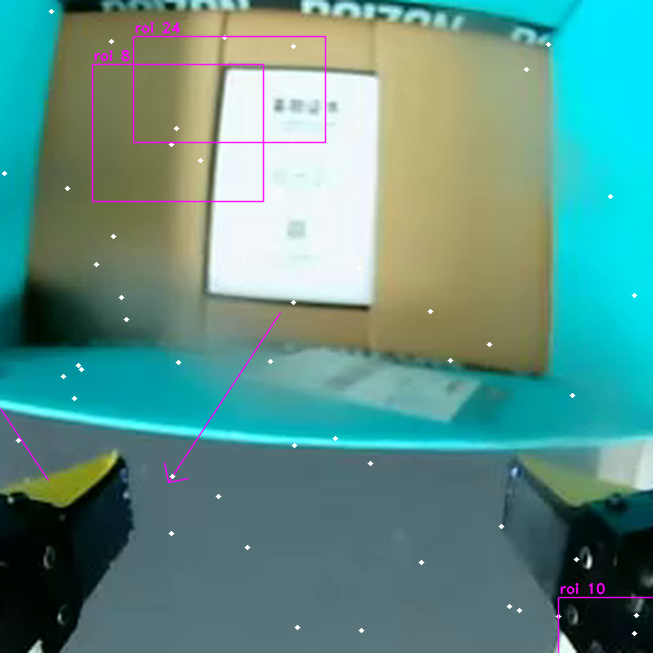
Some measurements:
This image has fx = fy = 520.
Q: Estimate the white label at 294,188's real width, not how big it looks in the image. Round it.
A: 0.11 m
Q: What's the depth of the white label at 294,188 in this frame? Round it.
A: 0.34 m
